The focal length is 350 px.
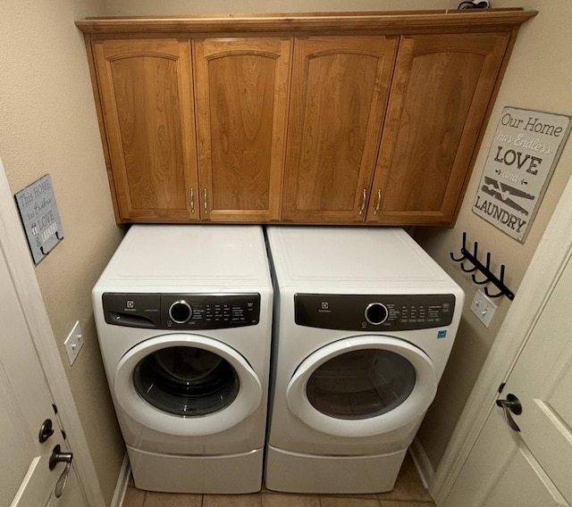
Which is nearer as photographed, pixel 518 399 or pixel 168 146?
pixel 518 399

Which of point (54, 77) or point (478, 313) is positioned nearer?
point (54, 77)

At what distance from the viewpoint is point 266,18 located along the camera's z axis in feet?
3.97

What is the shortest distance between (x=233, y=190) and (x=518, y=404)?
132cm

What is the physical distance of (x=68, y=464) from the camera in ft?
3.28

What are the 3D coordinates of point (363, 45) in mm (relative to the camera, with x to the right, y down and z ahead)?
(285, -769, 1277)

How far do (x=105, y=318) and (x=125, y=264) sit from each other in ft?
0.74

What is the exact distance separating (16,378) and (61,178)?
60cm

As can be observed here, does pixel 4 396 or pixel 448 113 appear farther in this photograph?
pixel 448 113

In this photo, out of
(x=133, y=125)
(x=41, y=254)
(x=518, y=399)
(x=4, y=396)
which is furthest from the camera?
(x=133, y=125)

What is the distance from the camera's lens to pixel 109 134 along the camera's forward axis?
1399 mm

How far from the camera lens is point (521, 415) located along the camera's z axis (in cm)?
112

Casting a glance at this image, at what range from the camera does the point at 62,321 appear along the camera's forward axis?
1079 mm

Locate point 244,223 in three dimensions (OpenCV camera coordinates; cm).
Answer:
(-20, -14, 164)

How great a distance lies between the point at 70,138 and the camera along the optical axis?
1146mm

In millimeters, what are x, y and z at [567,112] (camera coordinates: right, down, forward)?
(852, -425, 1048)

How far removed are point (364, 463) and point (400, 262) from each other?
928 millimetres

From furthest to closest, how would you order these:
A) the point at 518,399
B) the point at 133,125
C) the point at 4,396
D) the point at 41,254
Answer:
the point at 133,125
the point at 518,399
the point at 41,254
the point at 4,396

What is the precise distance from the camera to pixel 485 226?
1.41m

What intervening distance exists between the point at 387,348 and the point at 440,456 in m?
0.86

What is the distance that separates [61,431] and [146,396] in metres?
0.32

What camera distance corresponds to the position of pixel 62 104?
3.62 feet

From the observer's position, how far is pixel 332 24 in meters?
1.23
